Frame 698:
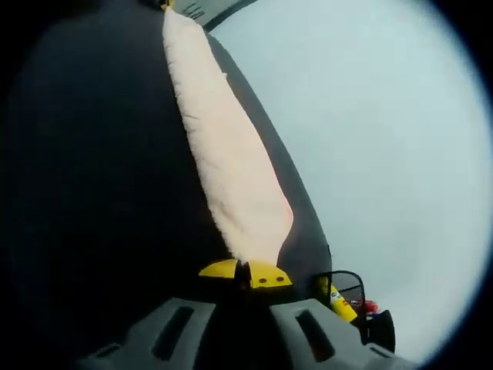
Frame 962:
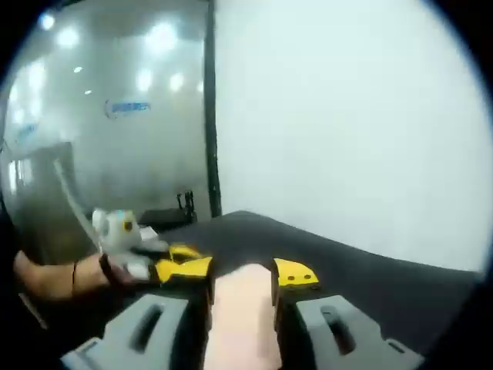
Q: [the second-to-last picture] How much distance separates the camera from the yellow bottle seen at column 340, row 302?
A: Roughly 17.9cm from the viewpoint.
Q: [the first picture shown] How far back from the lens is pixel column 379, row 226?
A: About 38.7cm from the camera.
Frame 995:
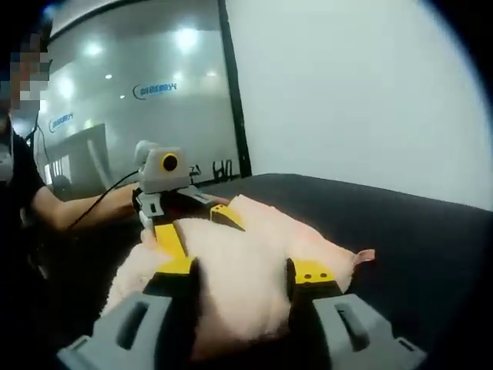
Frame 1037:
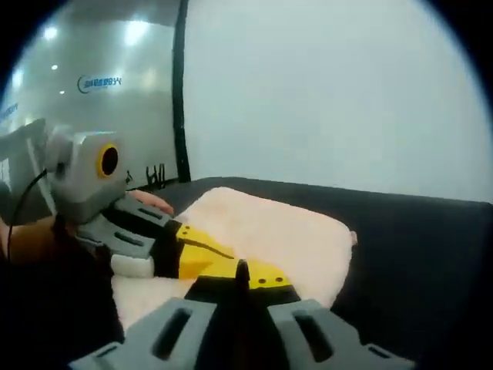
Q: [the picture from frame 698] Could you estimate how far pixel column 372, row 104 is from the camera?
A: About 37.0cm from the camera.
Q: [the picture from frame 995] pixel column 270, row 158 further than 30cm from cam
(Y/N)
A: Y
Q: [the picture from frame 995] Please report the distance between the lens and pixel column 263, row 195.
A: 37.7cm, roughly.
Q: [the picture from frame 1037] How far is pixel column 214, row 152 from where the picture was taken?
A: Estimated at 65.1cm.
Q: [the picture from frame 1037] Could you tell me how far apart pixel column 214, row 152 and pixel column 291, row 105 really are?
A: About 36.6cm apart.
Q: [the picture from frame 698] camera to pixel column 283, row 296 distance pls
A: Maybe 6.6cm.
